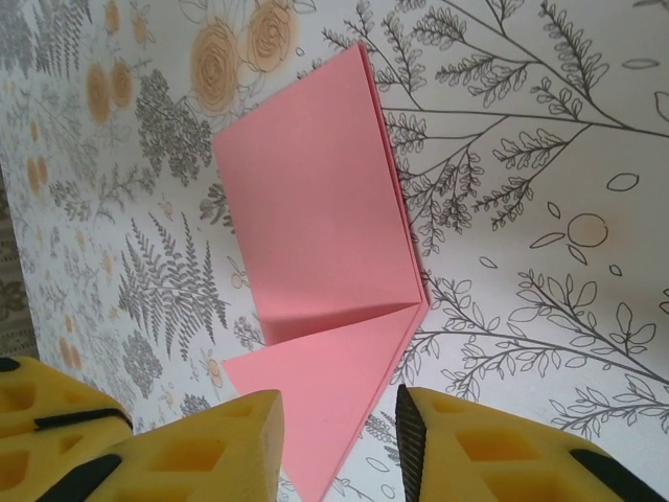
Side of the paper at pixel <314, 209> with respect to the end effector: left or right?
left
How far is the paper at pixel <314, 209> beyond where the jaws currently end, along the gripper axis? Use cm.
about 8.9 centimeters
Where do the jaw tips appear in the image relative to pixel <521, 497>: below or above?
above
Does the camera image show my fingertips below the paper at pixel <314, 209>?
yes
